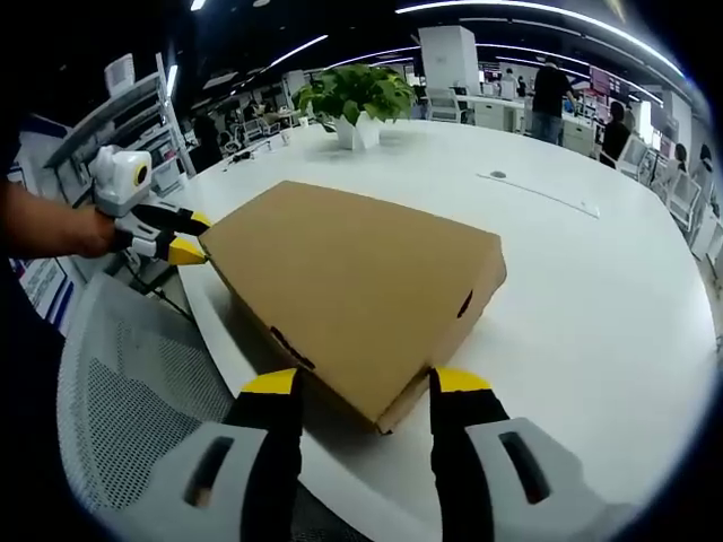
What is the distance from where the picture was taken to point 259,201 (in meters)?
0.280

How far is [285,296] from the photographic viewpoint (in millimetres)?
150

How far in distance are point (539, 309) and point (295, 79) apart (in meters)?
7.434

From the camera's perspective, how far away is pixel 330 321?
5.04 inches

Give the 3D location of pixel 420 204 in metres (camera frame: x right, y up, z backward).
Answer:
(0.099, 0.106, -0.388)

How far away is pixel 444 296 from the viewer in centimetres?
12.6

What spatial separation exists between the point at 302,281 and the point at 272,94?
7.309 meters

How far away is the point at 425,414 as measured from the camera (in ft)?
0.520

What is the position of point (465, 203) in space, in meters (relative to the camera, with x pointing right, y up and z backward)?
(0.177, 0.108, -0.370)

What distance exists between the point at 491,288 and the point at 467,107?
3.556m

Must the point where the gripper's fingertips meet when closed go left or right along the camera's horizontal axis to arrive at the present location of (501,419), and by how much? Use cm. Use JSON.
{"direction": "right", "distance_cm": 3.4}

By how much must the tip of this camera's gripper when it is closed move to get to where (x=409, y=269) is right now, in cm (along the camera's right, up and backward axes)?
(1.8, 5.4, -1.9)

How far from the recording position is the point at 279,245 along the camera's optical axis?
7.81 inches

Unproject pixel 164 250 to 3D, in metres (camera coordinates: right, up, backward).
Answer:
(-0.222, 0.019, -0.198)

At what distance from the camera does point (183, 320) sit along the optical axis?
10.51 inches

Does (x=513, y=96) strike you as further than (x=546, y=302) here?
Yes

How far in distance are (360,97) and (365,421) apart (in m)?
0.727

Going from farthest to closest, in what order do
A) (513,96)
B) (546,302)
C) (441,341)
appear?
(513,96) > (546,302) > (441,341)

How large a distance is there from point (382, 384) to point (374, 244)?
102 mm

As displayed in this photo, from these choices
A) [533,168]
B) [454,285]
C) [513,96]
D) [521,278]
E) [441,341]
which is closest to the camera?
[441,341]

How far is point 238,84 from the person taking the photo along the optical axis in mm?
4457

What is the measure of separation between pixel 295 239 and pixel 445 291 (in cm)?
13.2

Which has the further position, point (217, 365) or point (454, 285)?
point (217, 365)

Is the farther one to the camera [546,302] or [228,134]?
[228,134]

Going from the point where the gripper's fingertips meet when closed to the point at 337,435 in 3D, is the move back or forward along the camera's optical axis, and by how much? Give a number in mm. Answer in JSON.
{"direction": "forward", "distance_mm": 29}

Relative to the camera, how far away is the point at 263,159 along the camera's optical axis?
92.2 cm

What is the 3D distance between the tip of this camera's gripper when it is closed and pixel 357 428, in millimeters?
82
